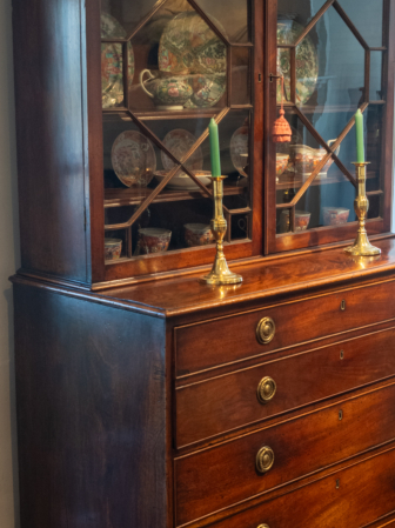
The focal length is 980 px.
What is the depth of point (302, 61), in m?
2.42
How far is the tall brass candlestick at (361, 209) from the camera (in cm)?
247.1
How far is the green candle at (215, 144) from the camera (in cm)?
211.5
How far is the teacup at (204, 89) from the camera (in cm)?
222.1
